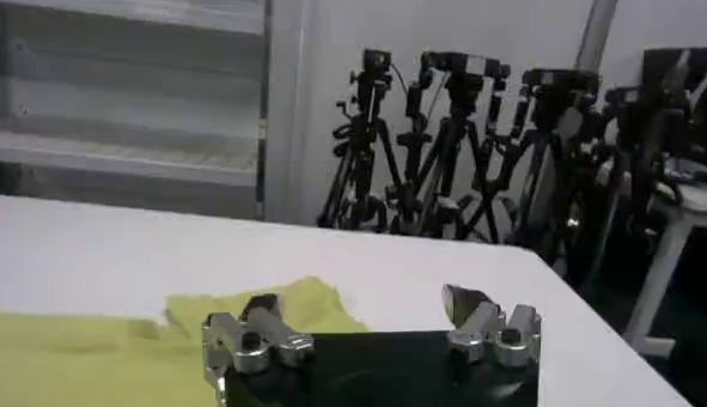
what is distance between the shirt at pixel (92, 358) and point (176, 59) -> About 1218 mm
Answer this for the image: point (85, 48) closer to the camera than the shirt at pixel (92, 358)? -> No
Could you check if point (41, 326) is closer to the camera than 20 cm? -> No
